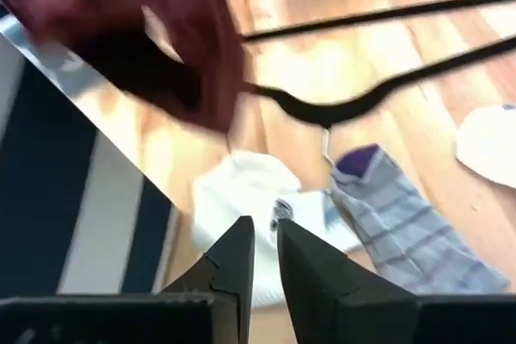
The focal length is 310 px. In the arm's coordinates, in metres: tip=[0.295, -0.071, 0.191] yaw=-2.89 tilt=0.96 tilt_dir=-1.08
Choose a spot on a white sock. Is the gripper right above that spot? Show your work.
White sock: at (238, 196)
Where the gripper would land: (321, 313)
Error right in the picture ≈ -0.060 m
Error up in the picture ≈ 0.104 m
Picture right, in the arm's axes = (cos(yaw), sin(yaw)) = (cos(-2.89), sin(-2.89)) = (-0.969, -0.249)
Picture up, in the arm's axes = (-sin(yaw), cos(yaw)) = (0.249, -0.969)
Move = error right · picture right + error up · picture up = -0.060 · (-0.969, -0.249) + 0.104 · (0.249, -0.969) = (0.084, -0.086) m
Target = tip + move = (0.295, -0.071) + (0.084, -0.086) = (0.379, -0.157) m
Distance to move = √(0.084² + (-0.086)²) = 0.120 m
Lined up (within 0.02 m)? 0.120 ≥ 0.02, so no
